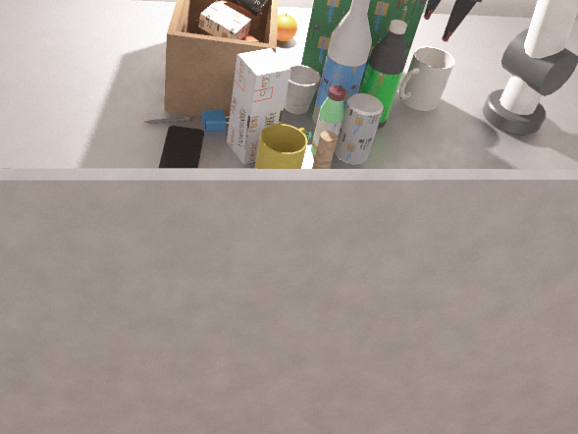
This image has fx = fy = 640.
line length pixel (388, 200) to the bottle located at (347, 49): 46.8 centimetres
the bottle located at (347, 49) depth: 117.0 centimetres
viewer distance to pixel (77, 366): 94.1 centimetres
